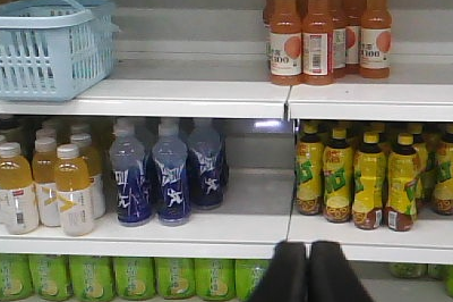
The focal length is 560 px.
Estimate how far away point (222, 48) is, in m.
1.340
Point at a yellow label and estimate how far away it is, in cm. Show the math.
Position in the image: (403, 166)
Edges: (389, 183), (416, 185)
Size in the image = √((416 - 389)² + (185 - 183)²) = 27 px
True size ≈ 5.4 cm
Depth = focal length · true size / size in the image = 560 · 5.4 / 27 = 112.0 cm
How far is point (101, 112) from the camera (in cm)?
104.0
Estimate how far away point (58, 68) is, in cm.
98.3
